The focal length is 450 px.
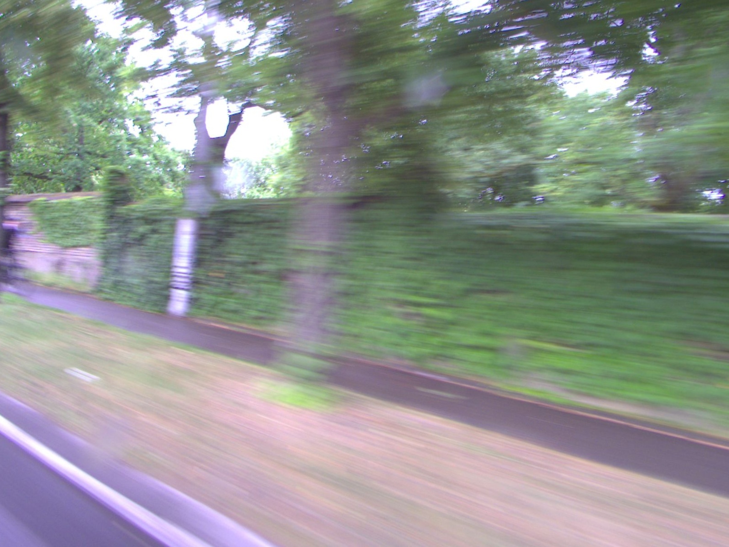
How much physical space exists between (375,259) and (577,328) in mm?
3250

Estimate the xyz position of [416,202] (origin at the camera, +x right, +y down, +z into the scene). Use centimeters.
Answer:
(84, -111, 735)

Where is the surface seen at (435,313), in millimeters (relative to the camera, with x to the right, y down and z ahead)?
(1084, 584, 6815)

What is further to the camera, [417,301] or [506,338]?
[417,301]

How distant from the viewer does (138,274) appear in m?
10.8

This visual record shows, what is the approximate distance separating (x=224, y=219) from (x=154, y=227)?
246 cm

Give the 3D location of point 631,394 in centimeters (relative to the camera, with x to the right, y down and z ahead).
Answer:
(334, 146, 557)

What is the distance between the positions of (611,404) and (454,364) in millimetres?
2128

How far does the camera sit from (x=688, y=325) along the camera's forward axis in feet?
17.7

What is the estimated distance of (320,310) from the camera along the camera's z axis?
4.24 meters

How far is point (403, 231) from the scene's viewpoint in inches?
286

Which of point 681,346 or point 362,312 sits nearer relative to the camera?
point 681,346

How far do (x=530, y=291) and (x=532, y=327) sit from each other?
1.59 feet

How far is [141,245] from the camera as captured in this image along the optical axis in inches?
433

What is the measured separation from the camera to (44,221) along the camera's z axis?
13.5 meters

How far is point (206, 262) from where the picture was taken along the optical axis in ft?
32.3

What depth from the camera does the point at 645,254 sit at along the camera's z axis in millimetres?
5662

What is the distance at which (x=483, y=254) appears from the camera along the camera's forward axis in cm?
673

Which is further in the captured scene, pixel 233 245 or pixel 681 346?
pixel 233 245

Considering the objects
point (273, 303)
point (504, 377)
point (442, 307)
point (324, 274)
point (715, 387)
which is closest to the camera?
point (324, 274)

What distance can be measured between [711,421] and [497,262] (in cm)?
314

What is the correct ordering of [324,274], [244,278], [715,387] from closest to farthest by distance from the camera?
1. [324,274]
2. [715,387]
3. [244,278]

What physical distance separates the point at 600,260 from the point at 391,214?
10.5 ft
